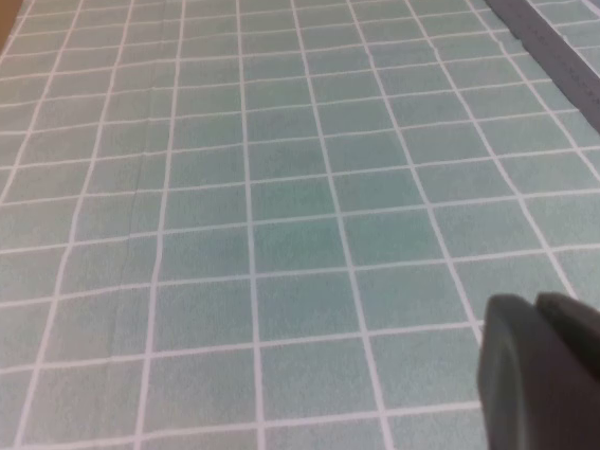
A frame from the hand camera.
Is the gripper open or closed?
It can't be told for sure, because only a blurry dark part shows at the lower right edge.
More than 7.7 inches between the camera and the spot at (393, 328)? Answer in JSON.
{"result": true}
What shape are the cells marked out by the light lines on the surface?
They are four-sided, like squares or rectangles seen at an angle.
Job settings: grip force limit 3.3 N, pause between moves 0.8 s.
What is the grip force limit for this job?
The grip force limit is 3.3 N.
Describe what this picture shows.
A pale green surface marked with a grid of light lines, with a dark band at the upper right and a blurry dark grey object at the lower right edge.
